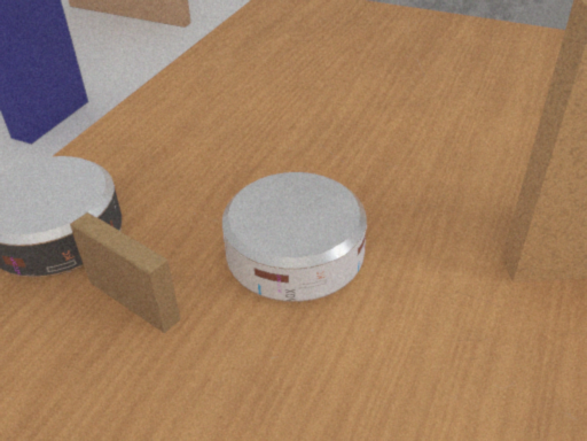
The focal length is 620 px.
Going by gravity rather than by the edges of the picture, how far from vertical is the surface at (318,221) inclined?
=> about 90°
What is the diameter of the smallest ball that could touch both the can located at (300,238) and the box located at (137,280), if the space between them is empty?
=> about 4 centimeters
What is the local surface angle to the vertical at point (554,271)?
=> about 0°
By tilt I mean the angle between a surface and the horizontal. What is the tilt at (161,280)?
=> about 90°
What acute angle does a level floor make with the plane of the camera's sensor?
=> about 49°
